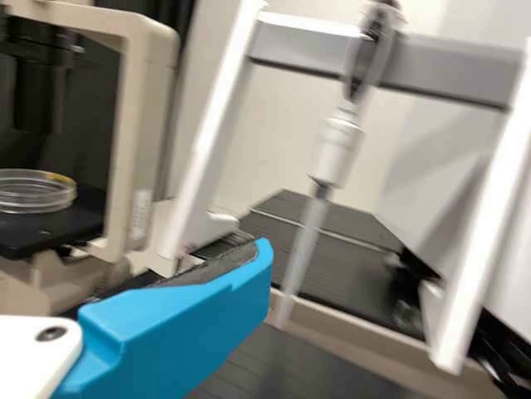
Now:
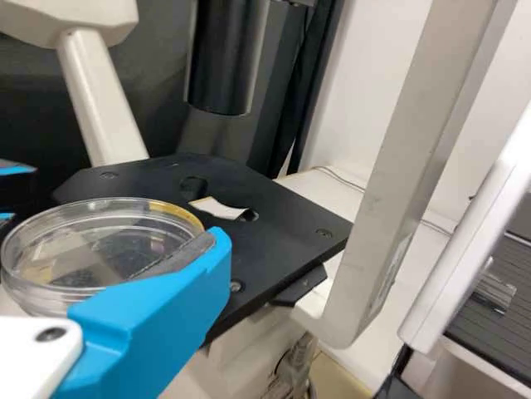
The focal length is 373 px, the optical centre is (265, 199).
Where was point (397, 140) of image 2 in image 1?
[118, 135]
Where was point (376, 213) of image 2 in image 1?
[117, 179]
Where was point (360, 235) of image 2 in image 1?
[113, 194]
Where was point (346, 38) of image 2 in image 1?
[180, 90]
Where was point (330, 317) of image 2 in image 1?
[106, 253]
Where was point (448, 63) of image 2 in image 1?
[131, 94]
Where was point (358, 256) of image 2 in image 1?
[114, 208]
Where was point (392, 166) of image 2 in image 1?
[120, 150]
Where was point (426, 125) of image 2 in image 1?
[129, 126]
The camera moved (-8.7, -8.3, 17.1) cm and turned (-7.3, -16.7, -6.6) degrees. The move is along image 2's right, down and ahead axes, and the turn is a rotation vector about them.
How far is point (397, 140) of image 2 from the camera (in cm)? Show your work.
Same point in image 1: (118, 135)
Lens distortion: small
Corrected for the turn = (118, 135) rotated by (7.3, 16.7, 6.6) degrees = (241, 80)
Disparity in x = 241 − 397 = -156 px
Pixels from centre = 241 − 265 = -24 px
Depth = (focal length × move right − pixels from centre × move ahead) / disparity = (373 × (-8.7) − (-24) × 17.1) / (-156) = (-3245.1 − (-410.4)) / (-156) = -2834.7 / (-156) = 18.2 cm
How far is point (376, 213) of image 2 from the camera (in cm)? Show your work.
Same point in image 1: (117, 179)
Lens distortion: small
Corrected for the turn = (117, 179) rotated by (7.3, 16.7, 6.6) degrees = (237, 123)
Disparity in x = 237 − 376 = -139 px
Pixels from centre = 237 − 265 = -28 px
Depth = (focal length × move right − pixels from centre × move ahead) / disparity = (373 × (-8.7) − (-28) × 17.1) / (-139) = (-3245.1 − (-478.8)) / (-139) = -2766.3 / (-139) = 19.9 cm
